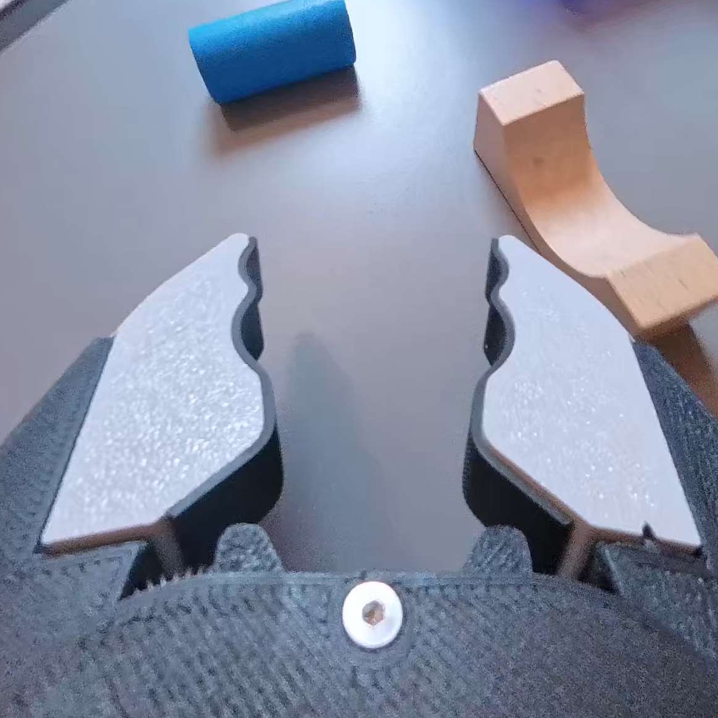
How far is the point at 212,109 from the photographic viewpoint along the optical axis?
0.200m

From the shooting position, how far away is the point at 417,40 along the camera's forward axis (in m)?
0.196

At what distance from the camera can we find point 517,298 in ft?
0.327

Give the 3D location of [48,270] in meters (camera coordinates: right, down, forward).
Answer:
(-0.116, -0.035, 0.189)

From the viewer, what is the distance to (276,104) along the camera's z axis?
19.7 cm

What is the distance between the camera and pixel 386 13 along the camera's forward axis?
0.664ft

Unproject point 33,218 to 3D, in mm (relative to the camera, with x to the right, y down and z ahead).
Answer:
(-128, -57, 196)

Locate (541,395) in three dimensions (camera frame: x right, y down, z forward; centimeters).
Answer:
(2.9, 0.5, 8.1)

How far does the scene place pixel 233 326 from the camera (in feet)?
0.311

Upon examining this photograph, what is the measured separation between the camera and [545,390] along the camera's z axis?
82 mm

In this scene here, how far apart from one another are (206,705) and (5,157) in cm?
23.8

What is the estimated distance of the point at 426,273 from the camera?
169mm

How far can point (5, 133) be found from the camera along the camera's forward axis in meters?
0.210
